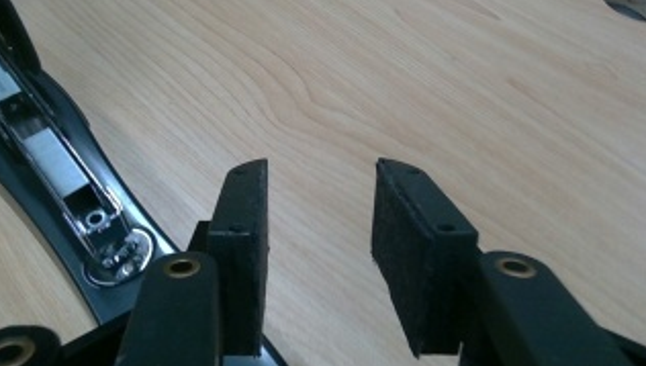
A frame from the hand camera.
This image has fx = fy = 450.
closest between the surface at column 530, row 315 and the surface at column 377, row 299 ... the surface at column 530, row 315
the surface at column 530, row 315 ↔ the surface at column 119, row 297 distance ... 5.9 inches
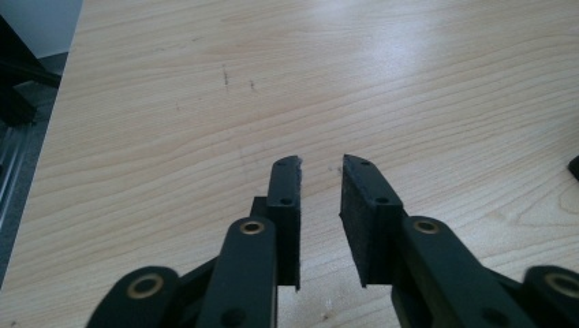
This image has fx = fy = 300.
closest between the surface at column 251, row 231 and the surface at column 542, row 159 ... the surface at column 251, row 231
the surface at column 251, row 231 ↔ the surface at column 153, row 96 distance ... 8.5 inches
